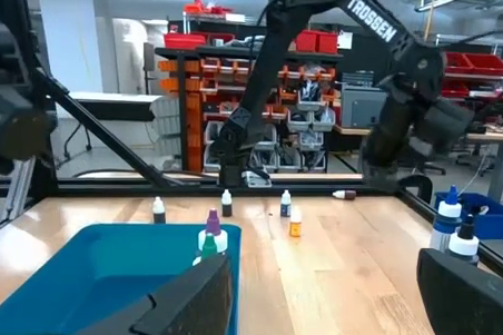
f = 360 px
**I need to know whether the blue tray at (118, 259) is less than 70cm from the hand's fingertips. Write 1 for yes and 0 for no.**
1

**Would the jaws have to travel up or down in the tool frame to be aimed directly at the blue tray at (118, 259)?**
down

